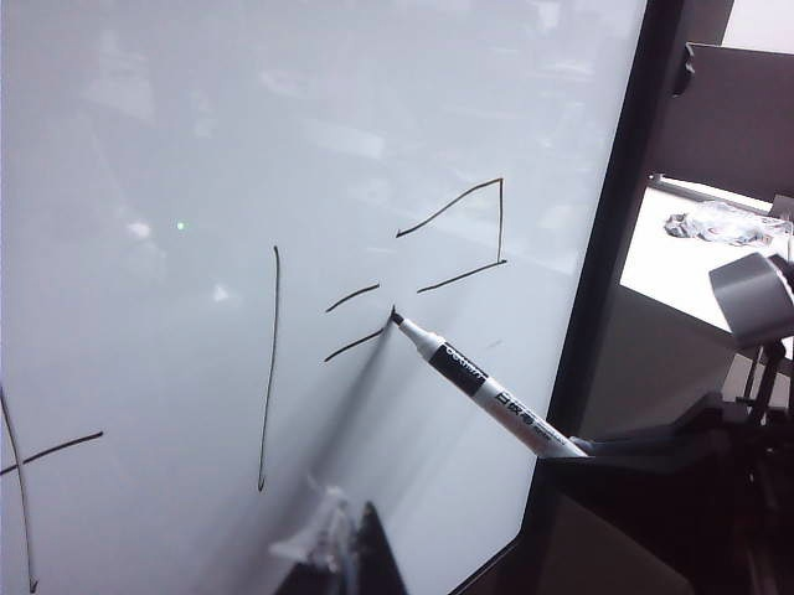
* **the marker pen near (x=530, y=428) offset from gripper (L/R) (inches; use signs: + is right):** +2.7
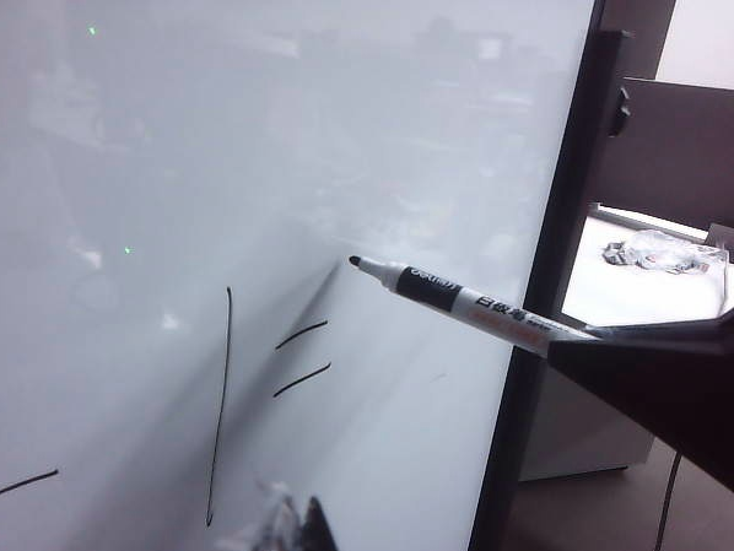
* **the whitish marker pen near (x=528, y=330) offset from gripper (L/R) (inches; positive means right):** +3.2
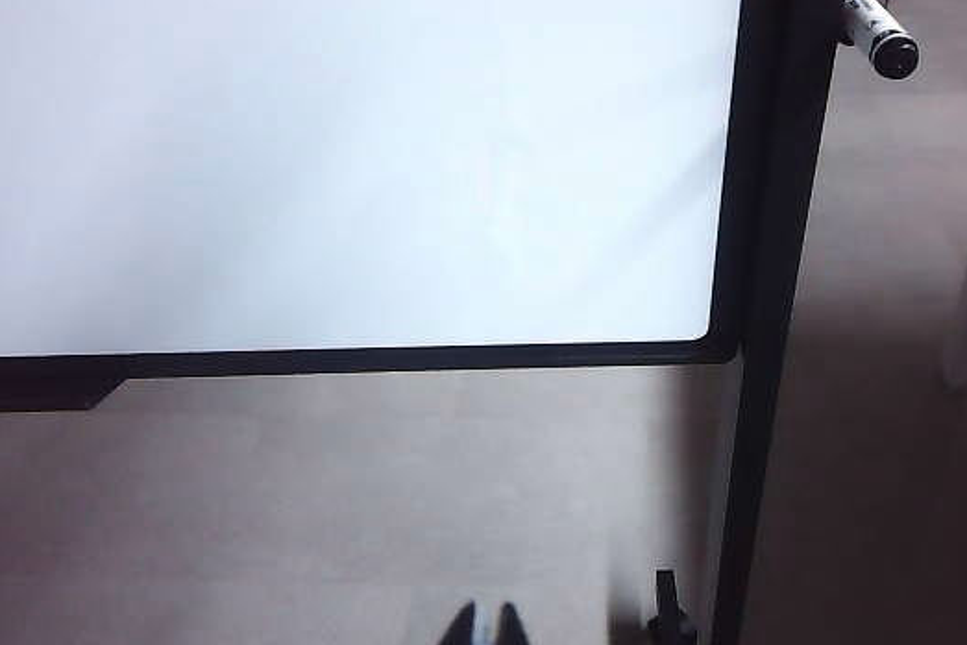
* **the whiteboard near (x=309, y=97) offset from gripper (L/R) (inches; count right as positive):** -4.3
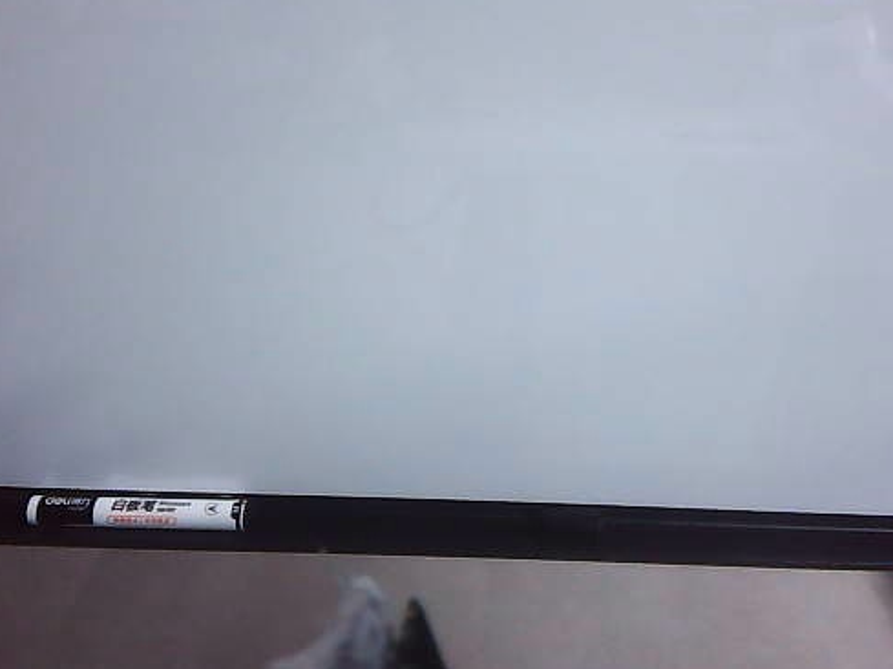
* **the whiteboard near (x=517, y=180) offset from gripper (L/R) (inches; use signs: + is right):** +1.1
